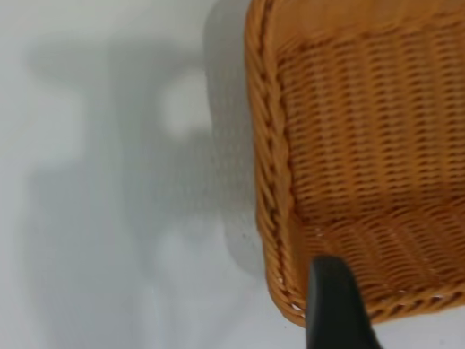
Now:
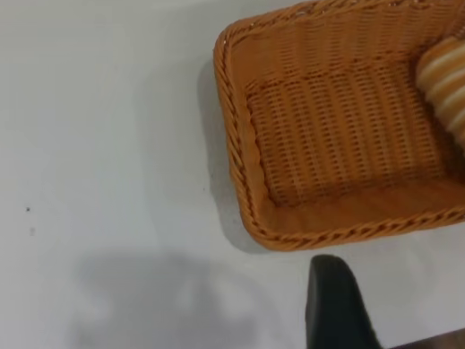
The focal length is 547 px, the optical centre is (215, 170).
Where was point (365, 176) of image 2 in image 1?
[427, 185]
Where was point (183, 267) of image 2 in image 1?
[170, 295]
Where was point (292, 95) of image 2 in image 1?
[343, 63]
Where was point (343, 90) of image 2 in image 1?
[416, 58]
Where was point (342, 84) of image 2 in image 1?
[416, 49]
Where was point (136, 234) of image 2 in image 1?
[107, 251]
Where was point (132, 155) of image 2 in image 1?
[102, 139]
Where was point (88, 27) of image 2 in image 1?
out of view
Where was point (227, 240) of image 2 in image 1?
[231, 261]
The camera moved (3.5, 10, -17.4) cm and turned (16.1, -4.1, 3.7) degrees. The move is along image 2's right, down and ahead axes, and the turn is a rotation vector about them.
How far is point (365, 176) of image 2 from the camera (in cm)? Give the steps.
Same point in image 1: (427, 185)
Lens distortion: small
With the camera's turn undone = (427, 185) rotated by (-16.1, 4.1, -3.7) degrees = (490, 331)
Parallax in y = 331 - 176 = 155 px
Pixels from centre = 331 - 170 = 161 px
Depth = (focal length × move down - pixels from centre × move ahead) / parallax = (547 × 10 - 161 × (-17.4)) / 155 = (5470 - (-2801.4)) / 155 = 8271.4 / 155 = 53.4 cm
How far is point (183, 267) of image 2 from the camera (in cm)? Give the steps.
Same point in image 1: (170, 295)
Lens distortion: small
With the camera's turn undone = (170, 295) rotated by (-16.1, 4.1, -3.7) degrees = (221, 474)
Parallax in y = 474 - 267 = 207 px
Pixels from centre = 474 - 170 = 304 px
Depth = (focal length × move down - pixels from centre × move ahead) / parallax = (547 × 10 - 304 × (-17.4)) / 207 = (5470 - (-5289.6)) / 207 = 10759.6 / 207 = 52.0 cm
